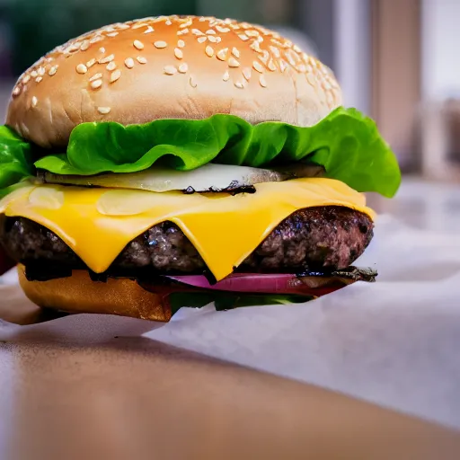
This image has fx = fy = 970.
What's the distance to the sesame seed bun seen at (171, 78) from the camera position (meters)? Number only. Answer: 0.314
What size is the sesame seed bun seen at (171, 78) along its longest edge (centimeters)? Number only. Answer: 10.4
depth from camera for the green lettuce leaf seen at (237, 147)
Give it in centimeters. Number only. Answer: 31.6
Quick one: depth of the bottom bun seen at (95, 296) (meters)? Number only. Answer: 0.317
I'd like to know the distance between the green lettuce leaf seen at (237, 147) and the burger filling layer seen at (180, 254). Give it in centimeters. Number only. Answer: 4.1
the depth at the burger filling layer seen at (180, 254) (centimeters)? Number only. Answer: 30.5
